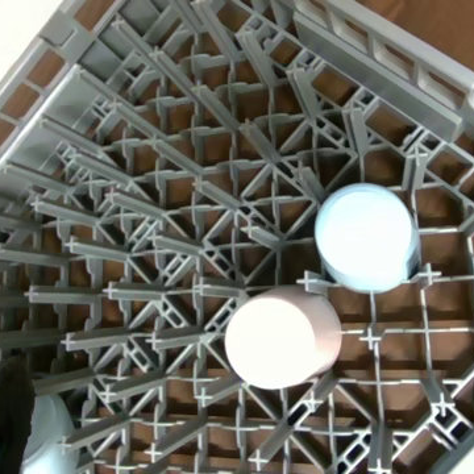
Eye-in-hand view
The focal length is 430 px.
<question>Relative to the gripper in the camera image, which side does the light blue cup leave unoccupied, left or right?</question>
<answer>left</answer>
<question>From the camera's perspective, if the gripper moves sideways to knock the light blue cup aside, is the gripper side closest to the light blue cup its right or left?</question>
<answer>right</answer>
